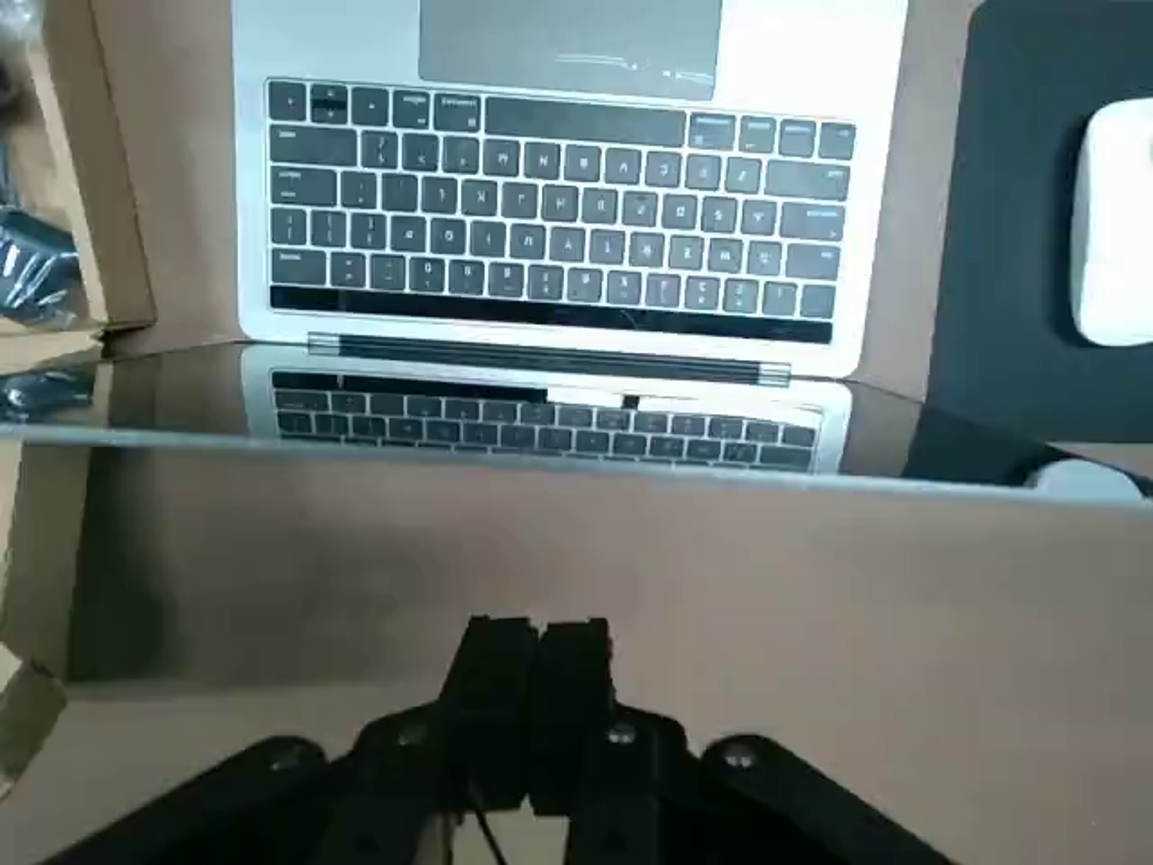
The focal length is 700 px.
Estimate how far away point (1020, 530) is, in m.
0.37
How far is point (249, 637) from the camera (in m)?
0.37
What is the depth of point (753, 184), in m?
0.33
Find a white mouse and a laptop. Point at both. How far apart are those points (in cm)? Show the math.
White mouse: pixel (1110, 274), depth ≈ 32.2 cm
Laptop: pixel (606, 199), depth ≈ 32.8 cm
Difference across the image ≈ 23.8 cm
Depth difference = 32.8 − 32.2 = 0.6 cm
Distance = √(difference across the image² + depth difference²) = √(23.8² + 0.6²) = 23.8 cm
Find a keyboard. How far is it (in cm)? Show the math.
Position in the image: (422, 202)
Opposite edges: (269, 193), (843, 229)
Size in pixels = √((843 − 269)² + (229 − 193)²) = 575 px
Actual size ≈ 27.3 cm
Depth = focal length × actual size / size in pixels = 700 × 27.3 / 575 = 33.2 cm
